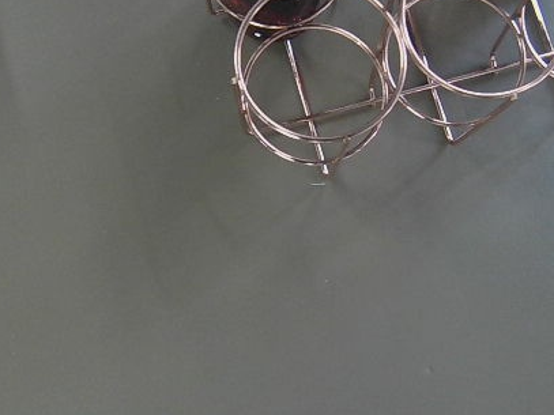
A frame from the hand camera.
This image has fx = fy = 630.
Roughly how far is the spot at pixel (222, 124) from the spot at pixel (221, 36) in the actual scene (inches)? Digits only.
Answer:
2.5
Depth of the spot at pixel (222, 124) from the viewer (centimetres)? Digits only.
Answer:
43.4
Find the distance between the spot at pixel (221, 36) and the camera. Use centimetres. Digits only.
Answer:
44.3
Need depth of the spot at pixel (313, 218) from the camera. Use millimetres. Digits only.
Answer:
424
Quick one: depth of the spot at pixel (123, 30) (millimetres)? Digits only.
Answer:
444
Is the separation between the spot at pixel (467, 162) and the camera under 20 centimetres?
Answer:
no
